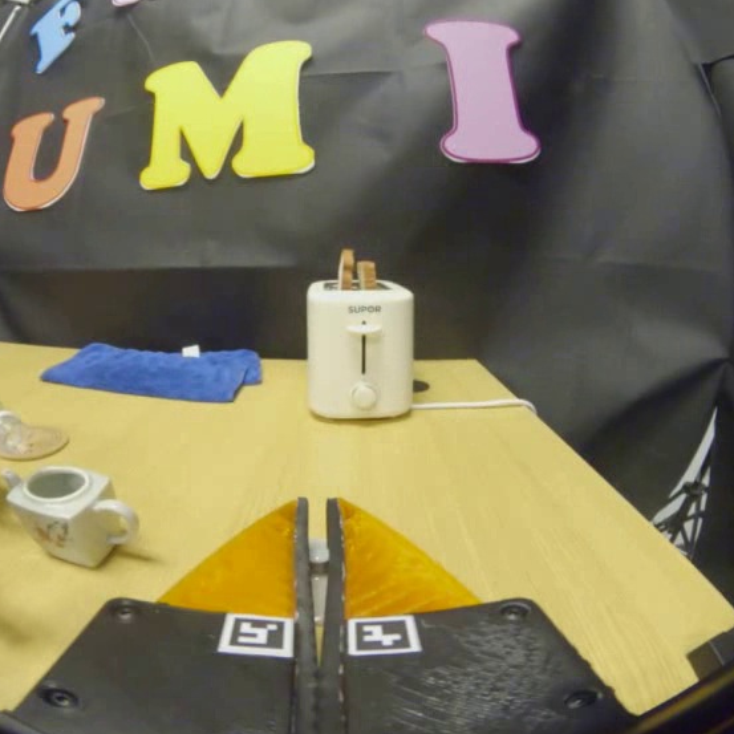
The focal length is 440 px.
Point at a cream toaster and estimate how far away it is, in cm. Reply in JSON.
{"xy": [360, 348], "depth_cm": 49.1}
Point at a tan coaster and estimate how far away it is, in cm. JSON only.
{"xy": [36, 441], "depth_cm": 40.5}
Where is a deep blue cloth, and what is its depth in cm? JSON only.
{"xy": [157, 370], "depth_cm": 66.8}
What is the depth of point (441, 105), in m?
0.60
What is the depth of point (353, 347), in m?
0.49
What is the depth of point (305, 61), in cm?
65.3
